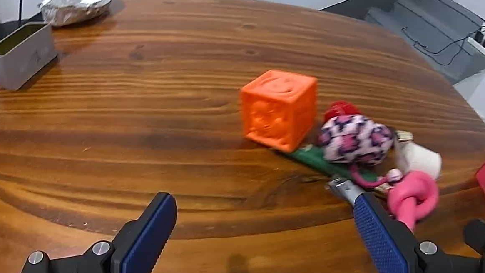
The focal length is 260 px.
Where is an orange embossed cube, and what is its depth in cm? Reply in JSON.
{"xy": [277, 101], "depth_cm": 20.9}
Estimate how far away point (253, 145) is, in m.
0.24
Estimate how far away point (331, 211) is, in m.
0.20
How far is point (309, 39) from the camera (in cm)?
47.1
